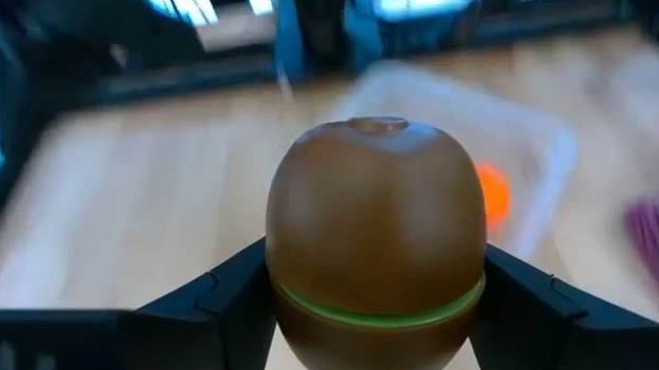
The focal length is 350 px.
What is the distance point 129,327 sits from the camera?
1.44 inches

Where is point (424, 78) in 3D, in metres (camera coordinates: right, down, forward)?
(0.080, -0.089, 0.288)

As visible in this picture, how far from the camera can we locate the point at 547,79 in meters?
0.347

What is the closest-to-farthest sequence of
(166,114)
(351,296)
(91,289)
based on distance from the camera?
1. (351,296)
2. (91,289)
3. (166,114)

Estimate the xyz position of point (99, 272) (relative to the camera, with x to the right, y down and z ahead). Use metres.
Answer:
(-0.211, 0.080, 0.315)

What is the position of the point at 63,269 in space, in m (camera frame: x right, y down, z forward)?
(-0.248, 0.079, 0.321)

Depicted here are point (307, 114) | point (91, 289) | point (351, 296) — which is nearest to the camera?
point (351, 296)

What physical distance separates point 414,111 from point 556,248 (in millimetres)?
159

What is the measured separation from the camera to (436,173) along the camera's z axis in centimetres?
7.2

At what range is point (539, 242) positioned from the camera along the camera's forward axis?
26.3 centimetres

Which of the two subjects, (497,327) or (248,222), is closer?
(497,327)

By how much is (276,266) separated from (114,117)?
45.1 cm

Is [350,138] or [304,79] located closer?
[350,138]

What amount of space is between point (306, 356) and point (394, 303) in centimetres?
2.7

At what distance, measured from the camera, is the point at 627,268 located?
0.786ft

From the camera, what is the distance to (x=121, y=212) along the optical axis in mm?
351

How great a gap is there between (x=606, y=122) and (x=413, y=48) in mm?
198

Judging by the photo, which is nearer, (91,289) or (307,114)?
(91,289)

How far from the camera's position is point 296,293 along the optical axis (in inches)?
2.98

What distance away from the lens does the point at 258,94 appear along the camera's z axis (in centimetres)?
41.2

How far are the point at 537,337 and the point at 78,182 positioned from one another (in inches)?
17.64

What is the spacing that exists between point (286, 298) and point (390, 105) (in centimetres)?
25.8

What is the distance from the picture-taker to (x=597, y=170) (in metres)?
0.283
